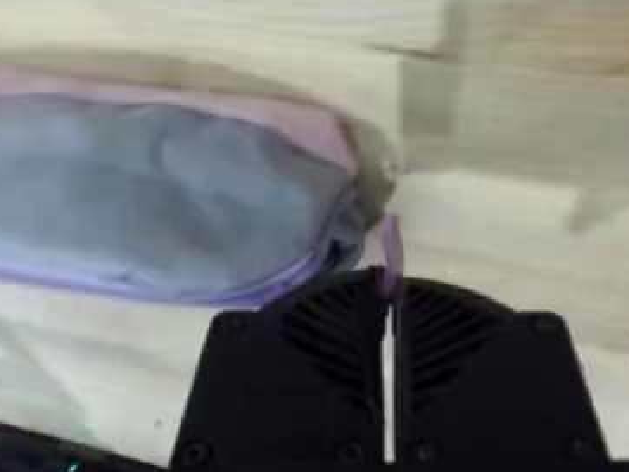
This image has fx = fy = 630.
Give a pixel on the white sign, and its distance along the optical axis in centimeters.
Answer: This photo doesn't show any white sign.
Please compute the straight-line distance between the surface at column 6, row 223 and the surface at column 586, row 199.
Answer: 22.1 centimeters.
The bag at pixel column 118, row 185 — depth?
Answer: 24.7 centimeters.
